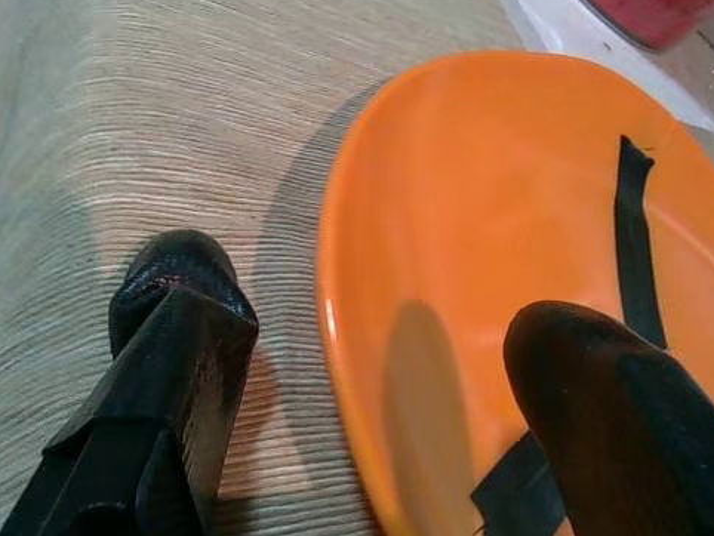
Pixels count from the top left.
[INFO] Distance (the plate near 510,216, pixel 412,88): 4.6 cm
[INFO] farther item, the plate near 510,216 vs pixel 179,322: the plate near 510,216
[INFO] measured depth of pixel 685,91: 37.2 cm
[INFO] nearer of pixel 357,205 and pixel 625,96: pixel 357,205
[INFO] pixel 656,265 depth estimate: 20.7 cm
[INFO] nearer item, pixel 190,185 vs pixel 412,88: pixel 190,185
